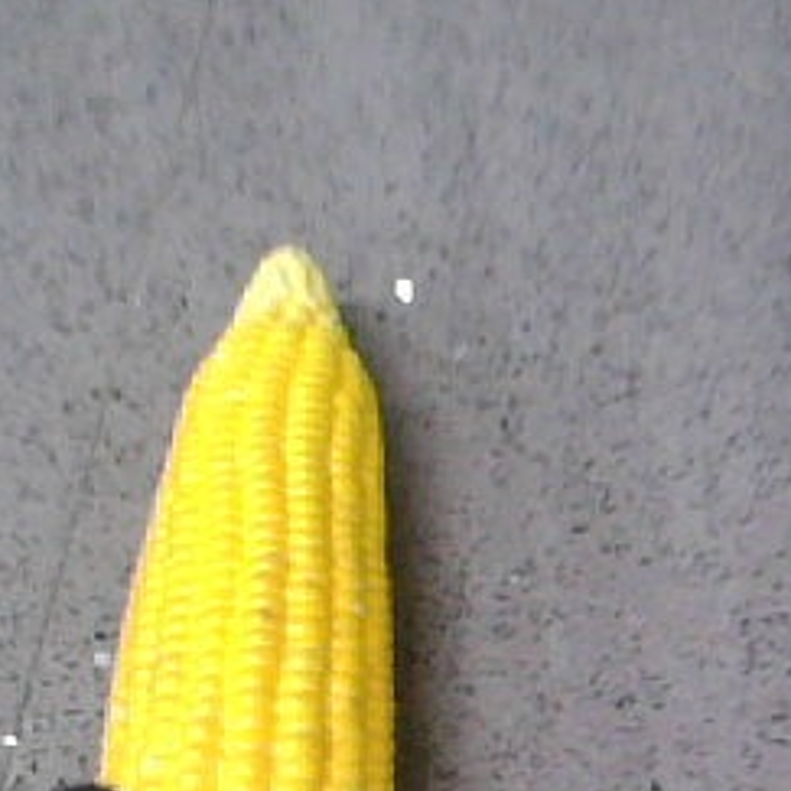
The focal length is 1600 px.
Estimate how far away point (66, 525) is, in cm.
34.4
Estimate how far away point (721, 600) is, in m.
0.327
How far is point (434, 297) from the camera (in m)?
0.378
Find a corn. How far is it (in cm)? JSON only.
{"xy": [252, 681], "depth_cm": 26.6}
